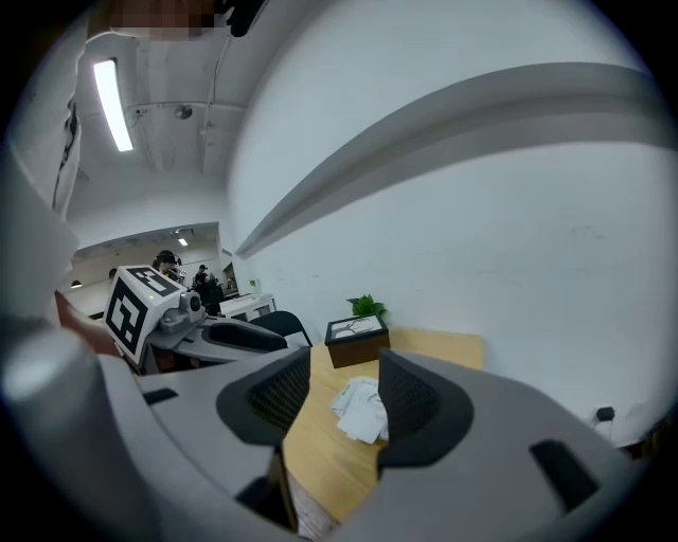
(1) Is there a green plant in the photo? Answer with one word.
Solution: Yes
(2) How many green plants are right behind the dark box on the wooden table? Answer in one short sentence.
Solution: There is one green plant behind the box.
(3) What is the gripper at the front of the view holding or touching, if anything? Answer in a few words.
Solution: Nothing, its jaws are open.
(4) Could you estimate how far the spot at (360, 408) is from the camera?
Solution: Maybe 29.2 cm.
